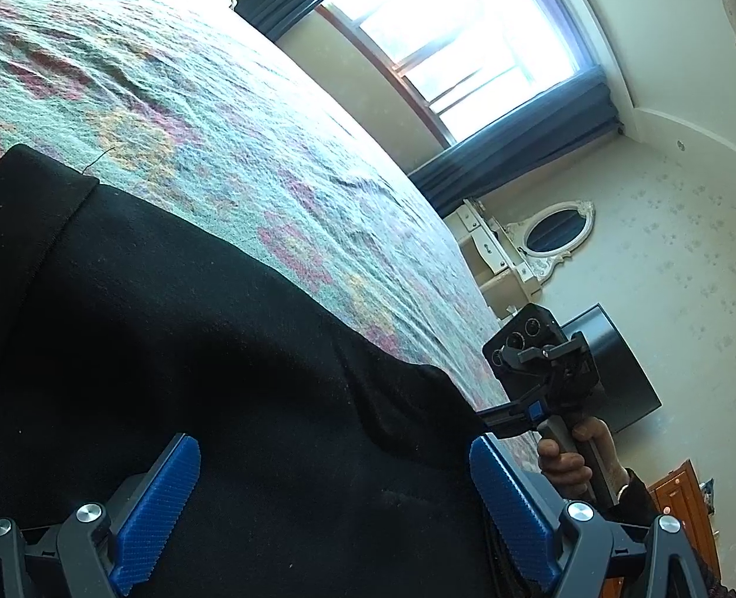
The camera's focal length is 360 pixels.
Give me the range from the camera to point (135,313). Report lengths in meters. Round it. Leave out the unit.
0.10
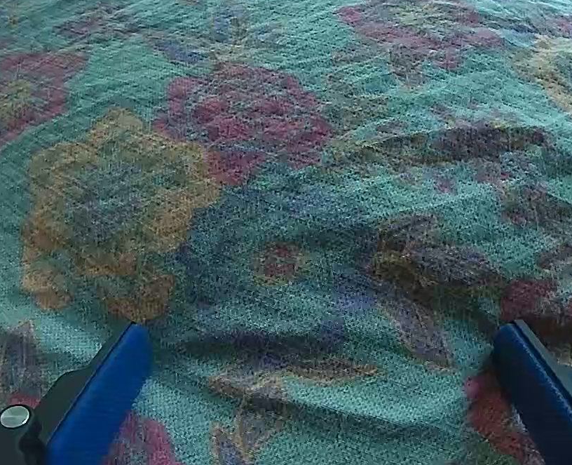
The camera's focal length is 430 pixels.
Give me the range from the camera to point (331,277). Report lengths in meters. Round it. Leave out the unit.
0.12
